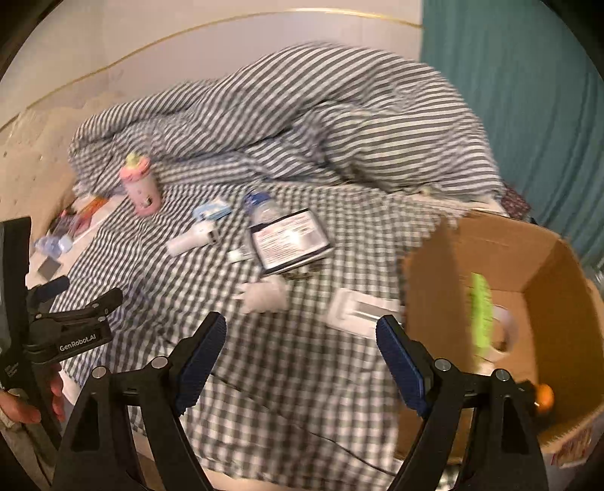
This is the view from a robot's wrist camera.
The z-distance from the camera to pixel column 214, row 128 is 45 cm.
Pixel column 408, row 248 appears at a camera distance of 39 cm.
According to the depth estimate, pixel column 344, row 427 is 21 cm from the camera.
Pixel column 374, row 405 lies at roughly 22 cm from the camera.
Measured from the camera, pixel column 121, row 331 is 28 cm away.
